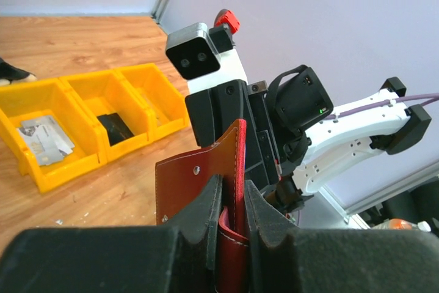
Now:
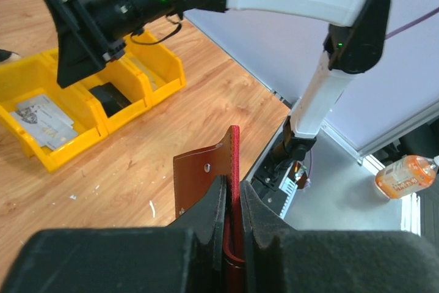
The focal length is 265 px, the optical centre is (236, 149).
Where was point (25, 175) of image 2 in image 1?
[15, 193]
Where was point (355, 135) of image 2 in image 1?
[344, 193]
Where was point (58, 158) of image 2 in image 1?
[53, 180]
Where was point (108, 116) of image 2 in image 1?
[111, 144]
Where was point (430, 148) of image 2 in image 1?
[411, 215]
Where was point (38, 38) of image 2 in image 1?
[56, 64]
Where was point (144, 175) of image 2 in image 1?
[135, 208]
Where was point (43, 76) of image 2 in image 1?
[54, 99]
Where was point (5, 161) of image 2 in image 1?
out of view
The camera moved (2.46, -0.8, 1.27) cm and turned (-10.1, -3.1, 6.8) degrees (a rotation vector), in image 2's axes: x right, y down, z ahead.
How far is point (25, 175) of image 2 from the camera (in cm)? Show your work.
Match in image 1: (15, 193)
Lens distortion: small
Corrected for the turn = (15, 193) rotated by (10.1, 3.1, -6.8) degrees = (46, 169)
Disparity in x = 46 − 25 = 21 px
Pixels from centre = 46 − 236 = -190 px
Depth = (focal length × move right − pixels from centre × move ahead) / disparity = (265 × 2.46 − (-190) × 1.27) / 21 = (651.9 − (-241.3)) / 21 = 893.2 / 21 = 42.5 cm
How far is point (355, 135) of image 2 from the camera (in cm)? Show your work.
Match in image 1: (344, 193)
Lens distortion: small
Corrected for the turn = (344, 193) rotated by (10.1, 3.1, -6.8) degrees = (362, 132)
Disparity in x = 362 − 355 = 7 px, too small to triangulate
Estimated depth ≈ 90.6 cm
